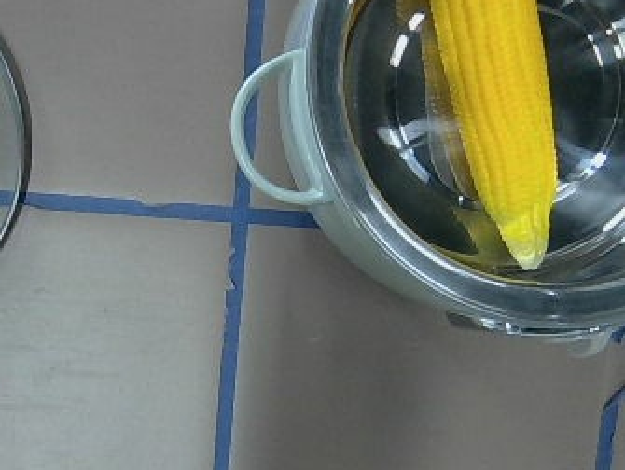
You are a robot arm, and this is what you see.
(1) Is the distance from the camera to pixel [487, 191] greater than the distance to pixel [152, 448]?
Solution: No.
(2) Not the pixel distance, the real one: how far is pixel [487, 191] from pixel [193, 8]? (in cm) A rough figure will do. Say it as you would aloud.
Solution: Twenty centimetres.
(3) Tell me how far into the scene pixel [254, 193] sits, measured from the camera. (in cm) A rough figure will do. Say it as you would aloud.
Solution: Fifty-three centimetres.
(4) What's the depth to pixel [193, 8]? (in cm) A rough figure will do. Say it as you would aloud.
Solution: Fifty-two centimetres.
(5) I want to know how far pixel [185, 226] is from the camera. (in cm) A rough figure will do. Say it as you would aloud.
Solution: Fifty-two centimetres.
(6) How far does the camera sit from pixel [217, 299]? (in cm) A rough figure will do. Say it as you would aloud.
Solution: Fifty-three centimetres.
